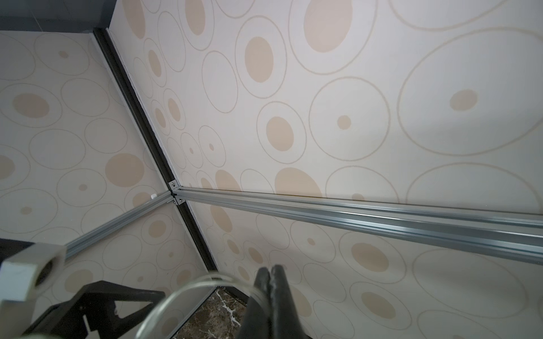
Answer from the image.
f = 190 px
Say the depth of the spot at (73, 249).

52.0 cm

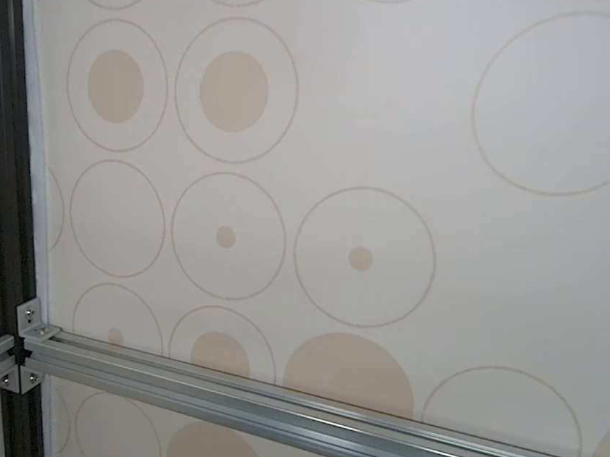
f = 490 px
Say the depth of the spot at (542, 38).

33.4 cm

